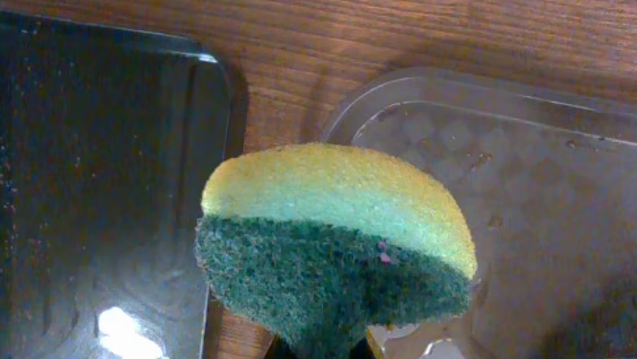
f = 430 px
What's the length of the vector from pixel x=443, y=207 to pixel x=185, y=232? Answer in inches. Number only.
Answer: 7.5
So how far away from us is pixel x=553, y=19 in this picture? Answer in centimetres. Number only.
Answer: 18.7
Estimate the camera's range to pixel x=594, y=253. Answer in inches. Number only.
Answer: 7.9
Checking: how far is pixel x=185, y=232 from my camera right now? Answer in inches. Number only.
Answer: 9.4
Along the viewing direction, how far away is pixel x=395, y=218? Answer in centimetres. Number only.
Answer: 7.2
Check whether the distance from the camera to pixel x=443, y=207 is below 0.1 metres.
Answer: yep
